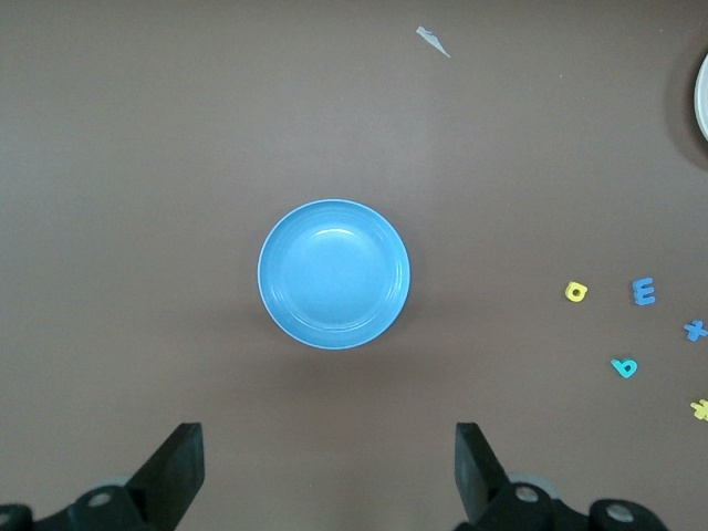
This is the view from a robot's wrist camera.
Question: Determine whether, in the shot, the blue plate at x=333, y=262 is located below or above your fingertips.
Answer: The blue plate at x=333, y=262 appears above the fingertips in the shot.

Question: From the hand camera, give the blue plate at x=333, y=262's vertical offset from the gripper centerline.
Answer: Offset is 3.6 centimetres up.

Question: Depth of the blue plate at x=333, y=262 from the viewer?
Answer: The blue plate at x=333, y=262 sits about 57.6 centimetres away.

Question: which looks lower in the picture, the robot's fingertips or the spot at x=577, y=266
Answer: The robot's fingertips are lower in the picture.

